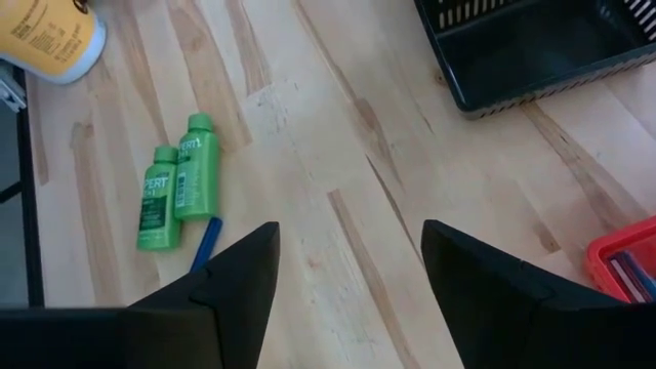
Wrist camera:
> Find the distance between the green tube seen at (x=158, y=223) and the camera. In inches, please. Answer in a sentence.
Relative to the camera, the green tube seen at (x=158, y=223) sits at a depth of 11 inches.
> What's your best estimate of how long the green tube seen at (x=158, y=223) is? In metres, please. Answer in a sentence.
In real life, the green tube seen at (x=158, y=223) is about 0.10 metres long.
